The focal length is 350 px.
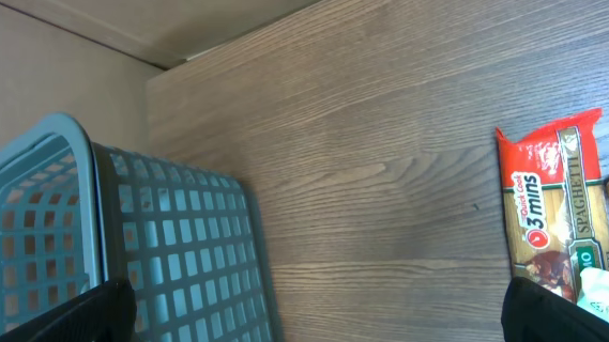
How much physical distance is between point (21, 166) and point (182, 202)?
0.560 ft

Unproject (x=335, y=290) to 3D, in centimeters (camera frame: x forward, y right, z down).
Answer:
(47.2, 4.3, 16.3)

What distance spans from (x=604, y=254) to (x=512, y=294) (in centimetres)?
30.9

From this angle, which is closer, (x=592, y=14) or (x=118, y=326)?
(x=118, y=326)

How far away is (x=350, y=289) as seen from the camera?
0.46 m

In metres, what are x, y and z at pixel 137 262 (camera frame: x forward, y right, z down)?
(0.333, -0.159, 0.087)

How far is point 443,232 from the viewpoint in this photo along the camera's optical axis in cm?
40.5

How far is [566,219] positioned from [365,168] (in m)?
0.23

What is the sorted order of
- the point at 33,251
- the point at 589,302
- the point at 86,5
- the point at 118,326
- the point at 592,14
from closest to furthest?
the point at 118,326
the point at 589,302
the point at 592,14
the point at 33,251
the point at 86,5

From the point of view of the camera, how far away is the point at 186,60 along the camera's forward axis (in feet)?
2.39

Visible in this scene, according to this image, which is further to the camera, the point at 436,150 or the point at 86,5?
the point at 86,5

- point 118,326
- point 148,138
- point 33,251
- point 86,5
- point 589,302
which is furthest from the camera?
point 148,138

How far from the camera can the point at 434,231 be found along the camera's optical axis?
411 mm

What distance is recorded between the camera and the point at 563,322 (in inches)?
2.73

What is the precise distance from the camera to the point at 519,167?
1.099 feet

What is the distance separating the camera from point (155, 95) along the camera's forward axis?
709 mm

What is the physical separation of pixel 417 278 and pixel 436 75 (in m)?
0.25

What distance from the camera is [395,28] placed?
453 millimetres

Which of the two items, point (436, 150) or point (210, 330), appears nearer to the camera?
point (210, 330)

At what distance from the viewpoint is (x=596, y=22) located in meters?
0.34

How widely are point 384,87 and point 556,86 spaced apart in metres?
0.19

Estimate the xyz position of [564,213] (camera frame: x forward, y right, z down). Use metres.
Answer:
(0.313, 0.240, 0.039)

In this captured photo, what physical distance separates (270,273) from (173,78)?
422 mm
